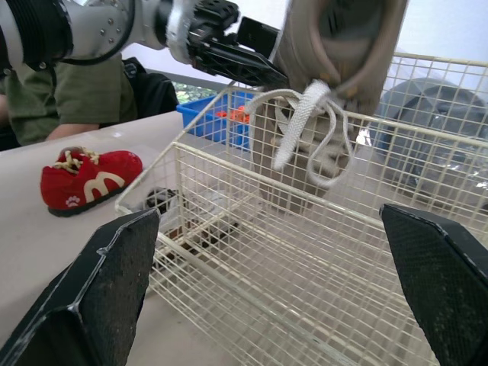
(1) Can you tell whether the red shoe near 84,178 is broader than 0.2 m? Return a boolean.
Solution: False
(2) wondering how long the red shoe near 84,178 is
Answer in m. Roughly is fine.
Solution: close to 0.13 m
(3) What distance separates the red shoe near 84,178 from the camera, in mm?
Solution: Estimated at 390 mm.
